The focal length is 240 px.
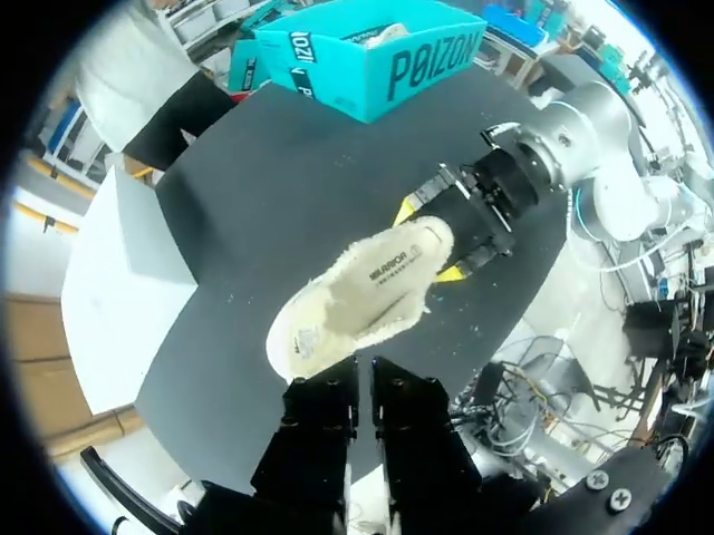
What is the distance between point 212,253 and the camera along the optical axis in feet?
1.005

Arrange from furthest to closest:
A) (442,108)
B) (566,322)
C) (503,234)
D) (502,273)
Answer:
(566,322) → (442,108) → (502,273) → (503,234)

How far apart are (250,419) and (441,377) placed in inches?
11.26

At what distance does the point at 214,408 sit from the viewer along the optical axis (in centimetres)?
27.3

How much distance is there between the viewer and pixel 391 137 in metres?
0.331

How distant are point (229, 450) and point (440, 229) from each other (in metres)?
0.475

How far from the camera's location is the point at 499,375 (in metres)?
0.867

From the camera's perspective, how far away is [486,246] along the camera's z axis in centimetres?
24.8

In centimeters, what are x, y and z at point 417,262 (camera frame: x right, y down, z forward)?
(6.0, -1.7, 27.8)

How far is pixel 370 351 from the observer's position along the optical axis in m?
0.289

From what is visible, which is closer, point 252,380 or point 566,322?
point 252,380

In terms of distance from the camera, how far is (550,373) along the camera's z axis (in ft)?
2.214

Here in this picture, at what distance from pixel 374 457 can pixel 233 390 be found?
0.751 feet

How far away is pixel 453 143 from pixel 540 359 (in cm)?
93.2

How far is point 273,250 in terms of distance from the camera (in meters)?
0.306

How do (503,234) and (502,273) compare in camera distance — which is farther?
(502,273)

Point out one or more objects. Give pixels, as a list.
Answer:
- white rectangular box (117,289)
- cream fleece-lined shoe (362,295)
- open teal cardboard shoebox (368,66)

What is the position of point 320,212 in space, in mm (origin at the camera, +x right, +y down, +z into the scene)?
(-65, -89, 313)
